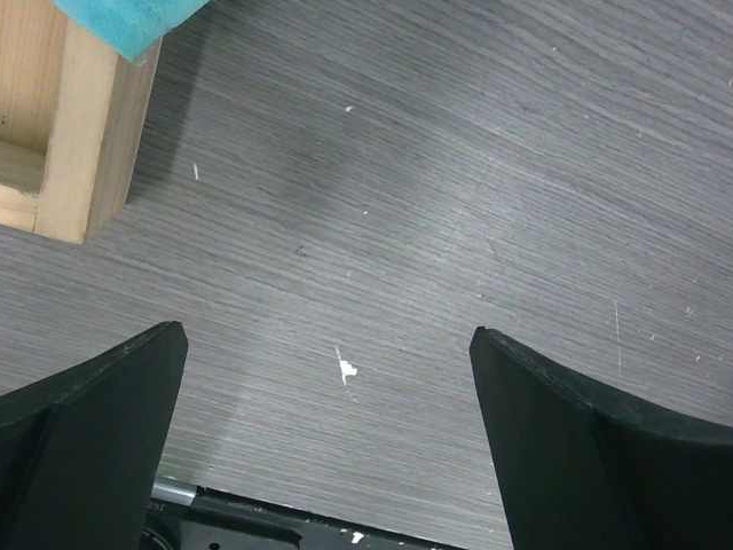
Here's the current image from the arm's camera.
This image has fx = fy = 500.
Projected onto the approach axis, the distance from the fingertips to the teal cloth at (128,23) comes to 58 mm.
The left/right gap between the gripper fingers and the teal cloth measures 54 mm left.
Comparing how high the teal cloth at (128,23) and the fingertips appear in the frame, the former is higher.
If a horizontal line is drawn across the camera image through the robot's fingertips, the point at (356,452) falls below it.
